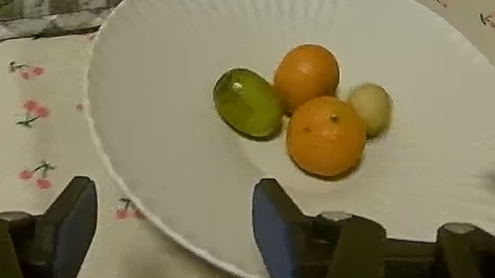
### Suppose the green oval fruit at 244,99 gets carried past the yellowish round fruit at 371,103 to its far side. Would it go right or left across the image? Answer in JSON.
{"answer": "right"}

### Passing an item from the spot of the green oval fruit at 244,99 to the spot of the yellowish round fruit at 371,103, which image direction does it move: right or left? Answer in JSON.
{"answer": "right"}

